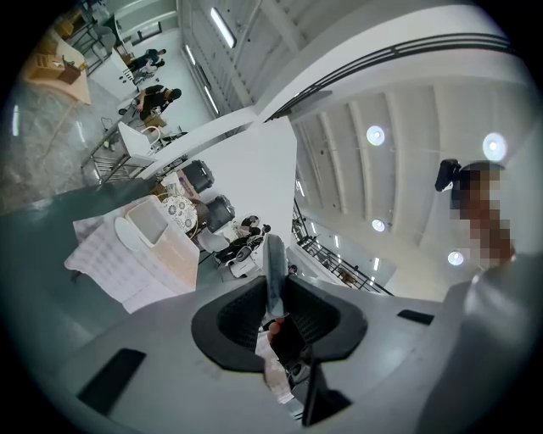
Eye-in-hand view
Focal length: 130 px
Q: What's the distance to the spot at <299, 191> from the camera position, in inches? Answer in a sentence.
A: Measured from the camera, the spot at <299, 191> is 344.9 in away.
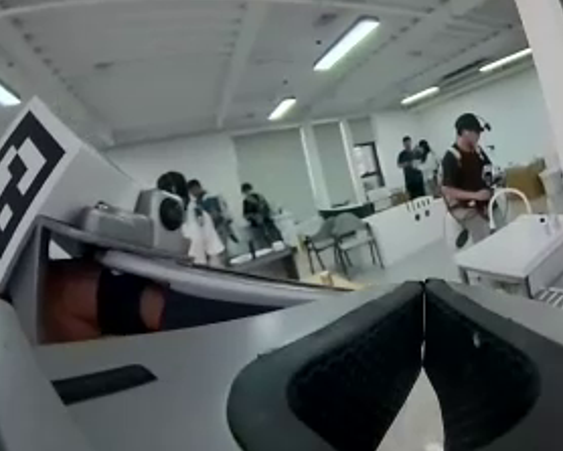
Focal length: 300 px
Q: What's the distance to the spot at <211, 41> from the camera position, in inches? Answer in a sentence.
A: Measured from the camera, the spot at <211, 41> is 106.6 in away.
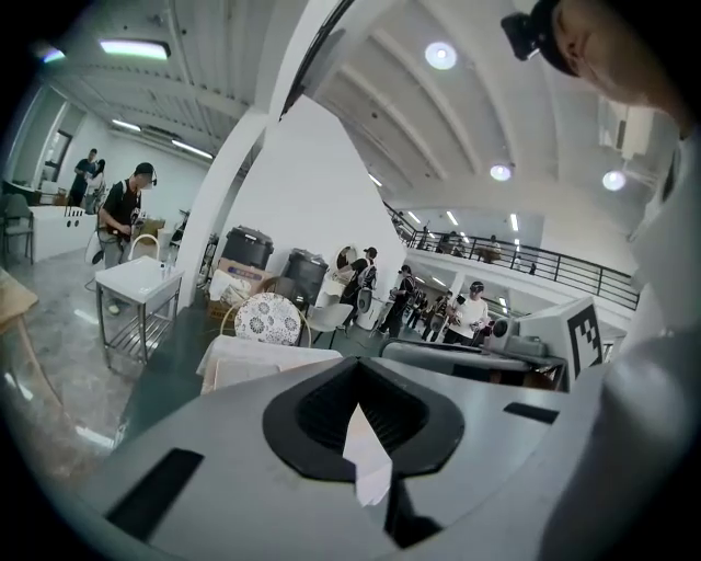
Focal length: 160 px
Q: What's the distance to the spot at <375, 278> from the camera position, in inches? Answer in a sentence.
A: Measured from the camera, the spot at <375, 278> is 119.7 in away.
